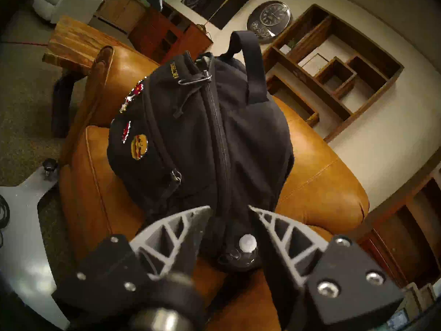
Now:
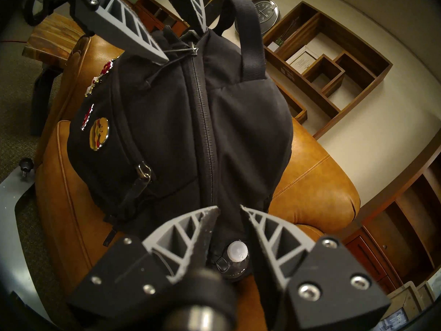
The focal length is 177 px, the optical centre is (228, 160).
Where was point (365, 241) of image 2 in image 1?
[374, 244]
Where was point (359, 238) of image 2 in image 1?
[369, 240]
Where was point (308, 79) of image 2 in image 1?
[320, 81]
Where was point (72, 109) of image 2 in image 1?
[100, 115]
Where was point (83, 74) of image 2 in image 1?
[110, 84]
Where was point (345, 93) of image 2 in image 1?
[357, 95]
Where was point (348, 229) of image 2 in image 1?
[357, 231]
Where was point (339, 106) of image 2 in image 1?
[351, 108]
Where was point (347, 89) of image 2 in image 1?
[359, 90]
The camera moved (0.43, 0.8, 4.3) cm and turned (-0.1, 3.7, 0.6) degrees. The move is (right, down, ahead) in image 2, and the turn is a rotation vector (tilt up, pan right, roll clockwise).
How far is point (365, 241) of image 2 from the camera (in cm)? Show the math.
Match in image 1: (374, 244)
Lens distortion: too large to triangulate
Depth ≈ 112.3 cm
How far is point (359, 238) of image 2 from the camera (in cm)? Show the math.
Match in image 1: (369, 240)
Lens distortion: too large to triangulate
Depth ≈ 114.1 cm
